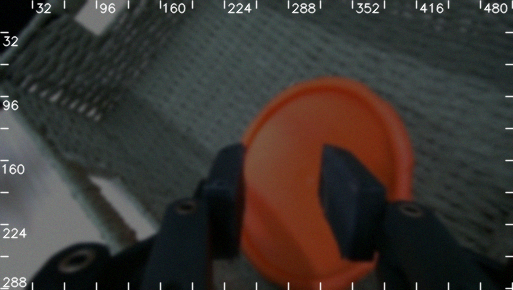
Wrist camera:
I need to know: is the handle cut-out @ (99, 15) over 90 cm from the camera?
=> Nope
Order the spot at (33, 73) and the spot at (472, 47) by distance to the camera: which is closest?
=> The spot at (472, 47)
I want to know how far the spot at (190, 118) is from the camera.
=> 28.5 cm
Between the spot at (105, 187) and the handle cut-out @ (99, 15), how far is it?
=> 29.8 cm
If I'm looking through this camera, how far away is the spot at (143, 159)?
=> 29.0 cm
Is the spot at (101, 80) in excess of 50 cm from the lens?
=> Nope
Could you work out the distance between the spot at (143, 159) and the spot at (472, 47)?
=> 32.1 cm
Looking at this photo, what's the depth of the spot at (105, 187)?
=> 30.2 cm
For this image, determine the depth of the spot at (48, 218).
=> 32.1 cm
